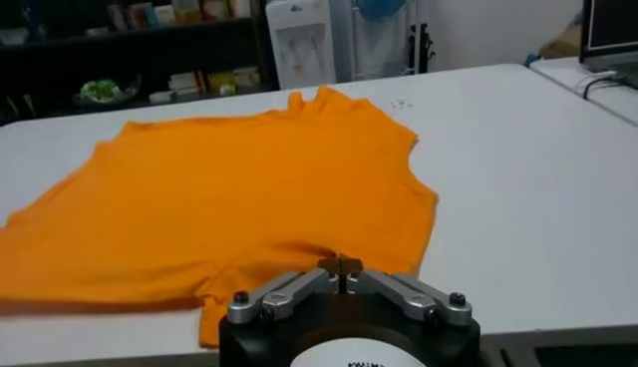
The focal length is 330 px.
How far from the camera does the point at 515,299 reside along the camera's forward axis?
25.7 cm

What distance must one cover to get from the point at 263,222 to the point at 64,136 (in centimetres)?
58.3

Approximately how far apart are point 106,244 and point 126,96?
5.998ft

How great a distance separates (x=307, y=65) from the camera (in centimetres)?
168.4

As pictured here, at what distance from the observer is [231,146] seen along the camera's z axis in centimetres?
53.8

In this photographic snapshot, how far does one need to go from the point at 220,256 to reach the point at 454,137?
361 mm

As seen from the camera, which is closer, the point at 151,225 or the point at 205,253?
the point at 205,253

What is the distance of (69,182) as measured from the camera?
498mm

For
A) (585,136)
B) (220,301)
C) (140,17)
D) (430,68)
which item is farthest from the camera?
(430,68)

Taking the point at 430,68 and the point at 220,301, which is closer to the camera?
the point at 220,301

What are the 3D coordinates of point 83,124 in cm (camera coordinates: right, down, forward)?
(-53.3, -13.5, 72.0)

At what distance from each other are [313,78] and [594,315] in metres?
1.64

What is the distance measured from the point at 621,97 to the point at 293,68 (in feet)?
4.63

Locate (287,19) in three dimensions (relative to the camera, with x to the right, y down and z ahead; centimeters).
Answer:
(-16.6, -77.9, 153.2)

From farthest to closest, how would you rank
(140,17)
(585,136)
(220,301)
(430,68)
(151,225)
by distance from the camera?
(430,68)
(140,17)
(585,136)
(151,225)
(220,301)

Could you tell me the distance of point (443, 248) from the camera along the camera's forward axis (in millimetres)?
308

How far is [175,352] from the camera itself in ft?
0.84

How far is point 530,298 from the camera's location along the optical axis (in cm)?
25.5

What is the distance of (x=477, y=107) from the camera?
1.810 feet

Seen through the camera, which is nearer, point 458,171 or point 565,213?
point 565,213

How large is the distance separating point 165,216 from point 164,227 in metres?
0.02

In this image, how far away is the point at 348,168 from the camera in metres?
0.44

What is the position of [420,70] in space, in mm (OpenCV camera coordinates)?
(583, -684, 1945)
